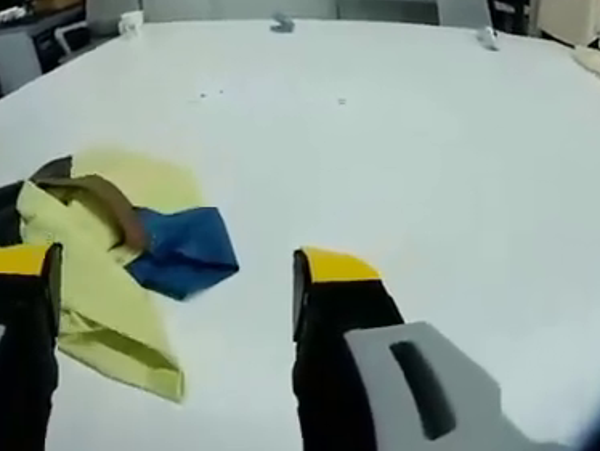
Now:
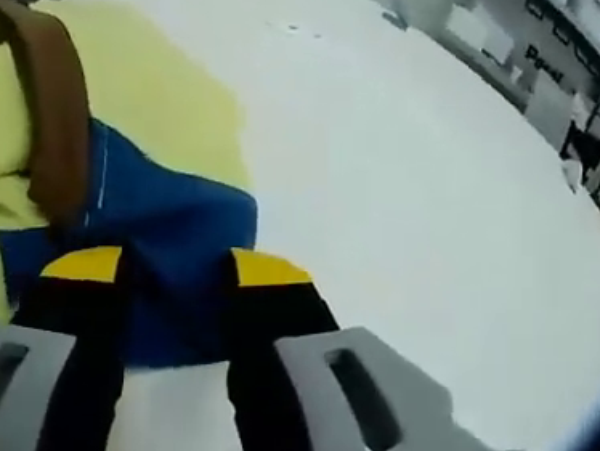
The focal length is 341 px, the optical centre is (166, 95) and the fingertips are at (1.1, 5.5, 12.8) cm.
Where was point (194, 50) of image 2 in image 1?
[150, 149]
